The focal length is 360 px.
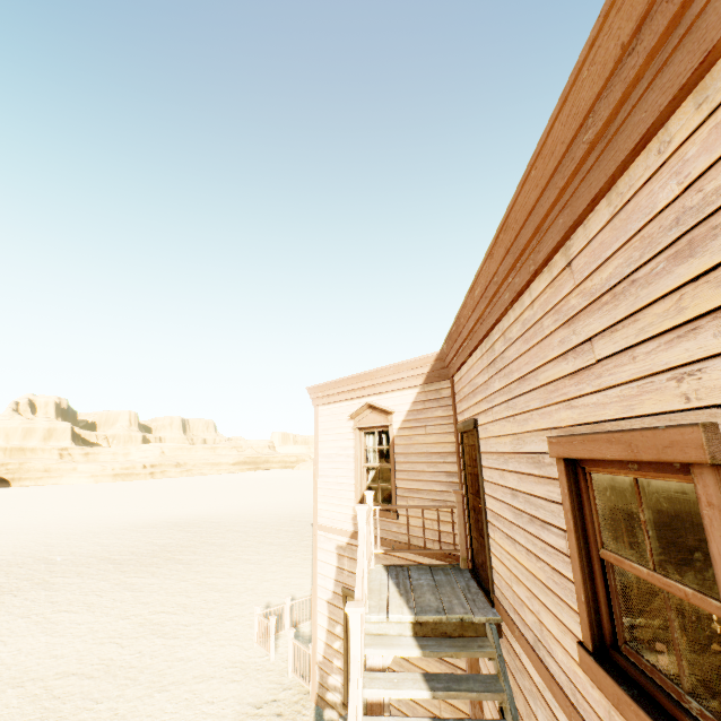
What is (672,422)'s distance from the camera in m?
1.45

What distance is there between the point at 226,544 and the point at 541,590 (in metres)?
24.0

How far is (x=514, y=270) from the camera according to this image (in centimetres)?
293

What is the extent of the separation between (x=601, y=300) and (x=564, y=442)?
895 millimetres

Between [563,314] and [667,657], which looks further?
[667,657]

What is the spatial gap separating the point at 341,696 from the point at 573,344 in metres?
8.90

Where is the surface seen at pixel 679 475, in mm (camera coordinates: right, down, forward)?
(1340, 482, 1516)

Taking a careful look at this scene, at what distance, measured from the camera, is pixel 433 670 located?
5.92 metres

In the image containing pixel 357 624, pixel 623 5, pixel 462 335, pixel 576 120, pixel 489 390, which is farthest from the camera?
pixel 462 335

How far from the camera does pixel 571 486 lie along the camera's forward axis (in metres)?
2.29

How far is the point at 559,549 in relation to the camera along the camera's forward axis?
2491mm

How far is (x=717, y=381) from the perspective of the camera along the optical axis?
1.25 meters

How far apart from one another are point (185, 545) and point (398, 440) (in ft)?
70.6

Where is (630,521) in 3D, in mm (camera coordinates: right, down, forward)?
(1548, 926, 2075)

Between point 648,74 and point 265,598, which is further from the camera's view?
point 265,598

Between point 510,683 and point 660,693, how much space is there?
9.23 feet

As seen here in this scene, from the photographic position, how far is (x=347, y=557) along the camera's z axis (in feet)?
25.9

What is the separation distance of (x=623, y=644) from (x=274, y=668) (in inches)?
410

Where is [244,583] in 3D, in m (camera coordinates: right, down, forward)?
(-4.97, 9.59, 15.53)

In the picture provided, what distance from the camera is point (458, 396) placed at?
19.5ft

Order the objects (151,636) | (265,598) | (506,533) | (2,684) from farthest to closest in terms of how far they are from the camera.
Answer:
(265,598), (151,636), (2,684), (506,533)

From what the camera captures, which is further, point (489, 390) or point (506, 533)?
point (489, 390)

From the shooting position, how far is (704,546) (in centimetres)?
157
